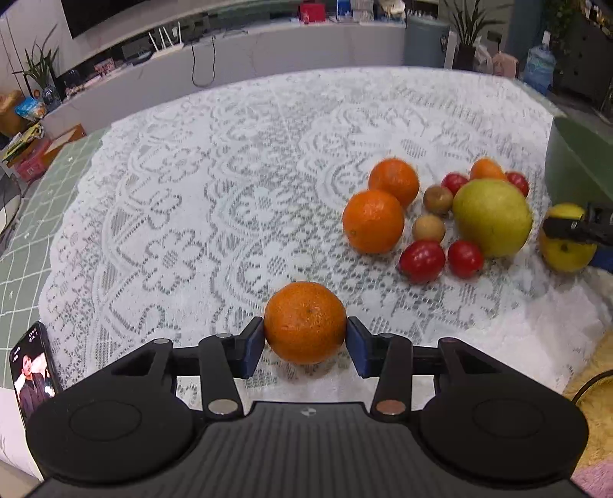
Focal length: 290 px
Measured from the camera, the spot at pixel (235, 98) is 40.4 cm away.
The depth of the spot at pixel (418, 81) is 41.9 cm.
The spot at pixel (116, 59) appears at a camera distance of 122.8 cm.
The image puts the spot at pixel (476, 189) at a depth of 18.5 cm.
